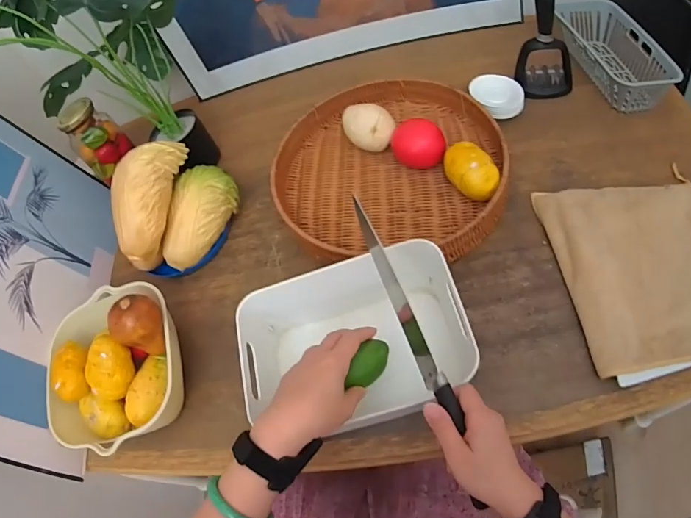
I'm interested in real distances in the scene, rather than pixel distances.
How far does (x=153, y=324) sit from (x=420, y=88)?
551 millimetres

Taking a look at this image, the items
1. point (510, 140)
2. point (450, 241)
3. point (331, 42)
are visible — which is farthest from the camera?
point (331, 42)

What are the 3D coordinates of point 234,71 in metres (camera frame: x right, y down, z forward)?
(-0.217, -0.395, 0.866)

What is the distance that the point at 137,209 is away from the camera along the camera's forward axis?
57.7 cm

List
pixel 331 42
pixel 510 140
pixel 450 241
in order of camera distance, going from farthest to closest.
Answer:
pixel 331 42 > pixel 510 140 > pixel 450 241

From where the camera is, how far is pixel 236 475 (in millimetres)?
345

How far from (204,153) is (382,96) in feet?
1.064

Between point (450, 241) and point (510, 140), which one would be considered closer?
point (450, 241)

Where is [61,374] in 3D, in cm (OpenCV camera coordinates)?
(-37.6, 15.3, 50.4)

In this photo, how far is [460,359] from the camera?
0.526m

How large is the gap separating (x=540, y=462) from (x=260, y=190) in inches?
36.11

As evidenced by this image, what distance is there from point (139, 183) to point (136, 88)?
16.6cm

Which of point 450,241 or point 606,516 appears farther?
point 606,516

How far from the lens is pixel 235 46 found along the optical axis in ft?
2.670

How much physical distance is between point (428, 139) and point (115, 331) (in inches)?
19.03

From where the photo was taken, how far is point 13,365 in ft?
1.606

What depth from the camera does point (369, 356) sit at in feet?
1.500

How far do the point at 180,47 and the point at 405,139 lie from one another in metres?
0.505

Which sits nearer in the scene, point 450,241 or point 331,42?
point 450,241

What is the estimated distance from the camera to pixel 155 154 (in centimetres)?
58.6

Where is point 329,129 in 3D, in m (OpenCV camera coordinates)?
(-0.023, -0.218, 0.744)

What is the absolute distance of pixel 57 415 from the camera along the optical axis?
50.3 cm

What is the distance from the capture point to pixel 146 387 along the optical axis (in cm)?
50.8
